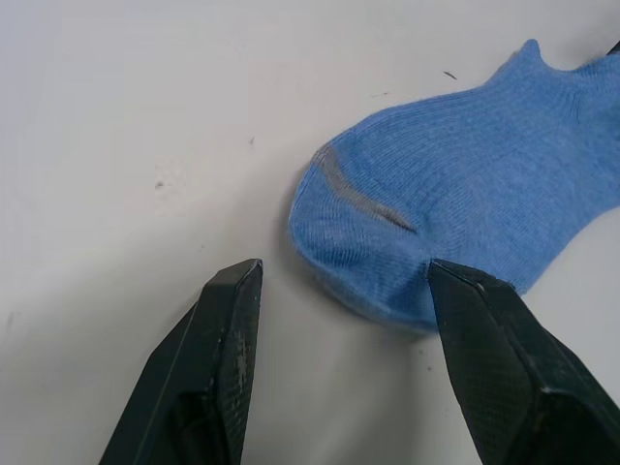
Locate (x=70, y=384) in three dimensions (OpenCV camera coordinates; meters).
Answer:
(-0.053, 0.034, 0.084)

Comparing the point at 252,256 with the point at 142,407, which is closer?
the point at 142,407

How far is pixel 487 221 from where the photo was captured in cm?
12.3

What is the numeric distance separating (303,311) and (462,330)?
0.04m

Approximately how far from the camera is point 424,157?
125 millimetres

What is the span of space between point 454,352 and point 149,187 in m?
0.09

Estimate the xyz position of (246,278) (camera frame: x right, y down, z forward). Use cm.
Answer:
(-1.4, 1.0, 8.1)

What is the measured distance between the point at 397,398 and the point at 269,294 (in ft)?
0.14

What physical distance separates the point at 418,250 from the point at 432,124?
0.174ft

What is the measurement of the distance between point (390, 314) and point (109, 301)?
0.07 metres

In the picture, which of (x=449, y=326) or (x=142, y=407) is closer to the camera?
(x=142, y=407)

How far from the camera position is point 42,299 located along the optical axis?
0.09 metres

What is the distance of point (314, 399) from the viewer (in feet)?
0.31

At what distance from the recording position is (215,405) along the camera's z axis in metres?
0.06

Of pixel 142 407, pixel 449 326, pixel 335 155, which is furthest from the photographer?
pixel 335 155

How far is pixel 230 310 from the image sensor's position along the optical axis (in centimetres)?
7.0

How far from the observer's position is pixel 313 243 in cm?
9.7

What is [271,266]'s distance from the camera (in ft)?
0.35

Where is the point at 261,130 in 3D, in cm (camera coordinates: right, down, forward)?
(-1.7, -3.5, 13.3)

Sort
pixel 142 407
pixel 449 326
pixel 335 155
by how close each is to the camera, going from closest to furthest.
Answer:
pixel 142 407
pixel 449 326
pixel 335 155

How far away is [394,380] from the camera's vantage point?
10.3 cm

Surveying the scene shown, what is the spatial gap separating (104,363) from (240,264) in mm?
39
